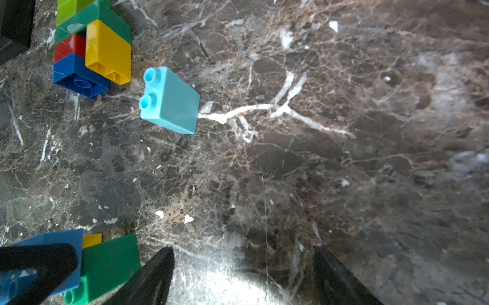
Q: Suppose the light blue brick at pixel column 168, row 102 were carried across to the other side of the gripper. Would the gripper then be to the left of it, as the camera sees it?
A: yes
Q: To centre the narrow yellow brick at pixel column 107, row 54, which direction would be productive to pan, left or right?
A: left
Q: The light blue brick at pixel column 168, row 102 would fall on which page of a book spread, left or right, if the image is printed as-is?
A: left
